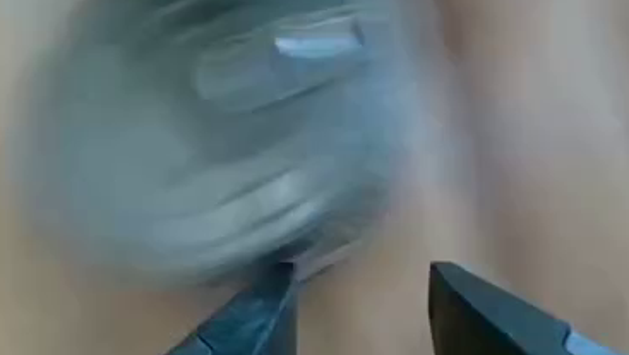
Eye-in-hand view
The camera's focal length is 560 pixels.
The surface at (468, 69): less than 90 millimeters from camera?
No

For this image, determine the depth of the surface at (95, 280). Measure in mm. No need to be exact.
Somewhere near 145 millimeters.

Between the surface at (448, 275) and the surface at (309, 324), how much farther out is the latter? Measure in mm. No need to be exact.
By about 32 millimeters.

